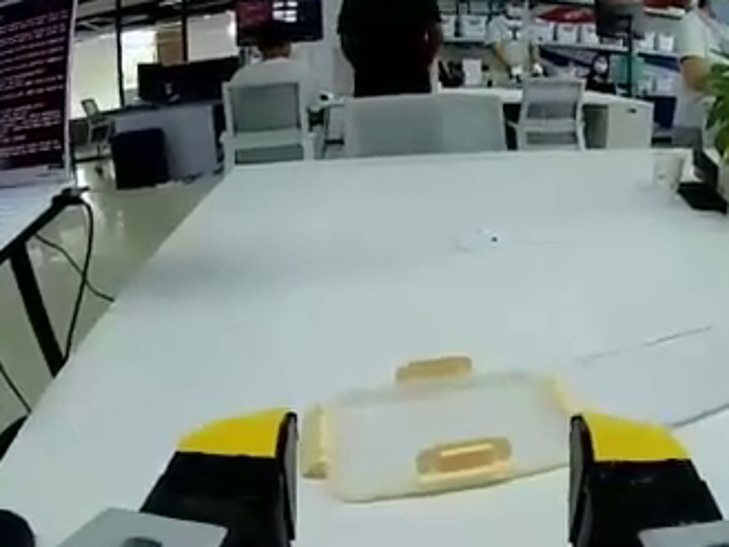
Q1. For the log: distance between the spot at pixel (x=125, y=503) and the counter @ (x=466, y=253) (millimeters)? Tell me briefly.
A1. Best guess: 500 millimeters.

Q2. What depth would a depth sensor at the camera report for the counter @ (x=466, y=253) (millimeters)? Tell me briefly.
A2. Estimated at 615 millimeters.

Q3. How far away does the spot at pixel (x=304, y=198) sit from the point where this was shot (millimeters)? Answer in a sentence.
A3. Its depth is about 898 millimeters.

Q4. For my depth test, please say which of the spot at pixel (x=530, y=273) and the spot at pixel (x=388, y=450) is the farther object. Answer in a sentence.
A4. The spot at pixel (x=530, y=273) is the farther one.

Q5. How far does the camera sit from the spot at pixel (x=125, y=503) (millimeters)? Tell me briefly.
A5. Depth: 267 millimeters.

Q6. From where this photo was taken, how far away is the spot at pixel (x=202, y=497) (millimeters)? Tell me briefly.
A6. Depth: 78 millimeters.

